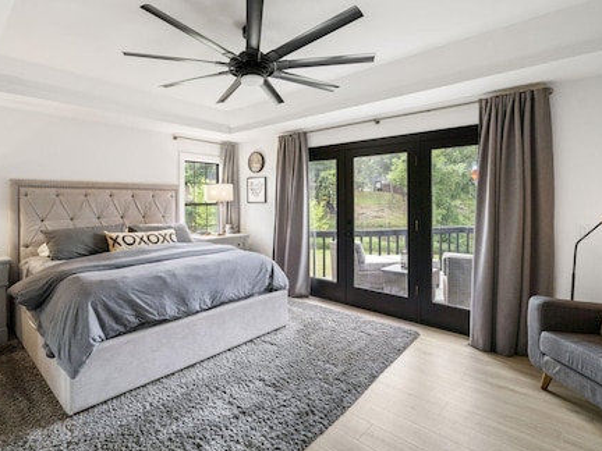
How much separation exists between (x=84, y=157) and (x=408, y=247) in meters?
4.09

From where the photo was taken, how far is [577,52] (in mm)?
2387

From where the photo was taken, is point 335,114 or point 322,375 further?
point 335,114

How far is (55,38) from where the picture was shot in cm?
233

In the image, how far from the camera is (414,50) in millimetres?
2962

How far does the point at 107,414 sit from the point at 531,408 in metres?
2.78

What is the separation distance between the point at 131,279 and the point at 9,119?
2.57 metres

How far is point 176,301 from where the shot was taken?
253 cm

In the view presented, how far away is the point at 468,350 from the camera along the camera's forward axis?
3332 millimetres

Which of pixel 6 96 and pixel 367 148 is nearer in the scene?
pixel 6 96

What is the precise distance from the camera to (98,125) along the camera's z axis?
12.6ft

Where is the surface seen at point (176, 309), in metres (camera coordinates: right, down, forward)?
(-0.99, 0.64, 2.52)

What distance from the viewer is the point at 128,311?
7.39 ft

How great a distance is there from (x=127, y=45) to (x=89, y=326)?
2228mm

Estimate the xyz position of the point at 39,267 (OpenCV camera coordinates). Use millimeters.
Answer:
(-2435, 387, 2846)

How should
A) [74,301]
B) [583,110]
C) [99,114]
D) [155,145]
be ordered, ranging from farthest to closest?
[155,145] → [99,114] → [583,110] → [74,301]

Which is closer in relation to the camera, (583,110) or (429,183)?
(583,110)

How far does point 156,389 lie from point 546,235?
11.3 ft

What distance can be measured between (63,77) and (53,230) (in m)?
1.62

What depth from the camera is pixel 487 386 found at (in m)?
2.72

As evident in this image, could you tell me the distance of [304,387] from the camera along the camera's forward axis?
8.23 feet

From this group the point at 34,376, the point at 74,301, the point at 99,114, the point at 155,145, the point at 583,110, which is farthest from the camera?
the point at 155,145

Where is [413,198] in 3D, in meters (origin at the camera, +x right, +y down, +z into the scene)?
(1.25, -0.33, 3.84)
